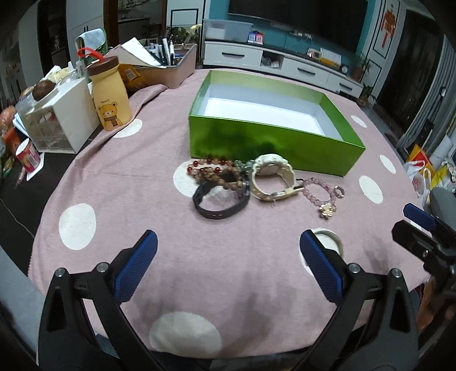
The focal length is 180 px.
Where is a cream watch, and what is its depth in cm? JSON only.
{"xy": [271, 164], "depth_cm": 22.1}
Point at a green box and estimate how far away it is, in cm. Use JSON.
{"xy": [265, 115], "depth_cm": 35.4}
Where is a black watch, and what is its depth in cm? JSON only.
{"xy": [205, 187], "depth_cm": 21.3}
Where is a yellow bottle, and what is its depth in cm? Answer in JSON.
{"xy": [108, 89], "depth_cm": 22.3}
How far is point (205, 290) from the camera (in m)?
0.150
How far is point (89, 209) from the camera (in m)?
0.181
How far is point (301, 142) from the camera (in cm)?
22.1
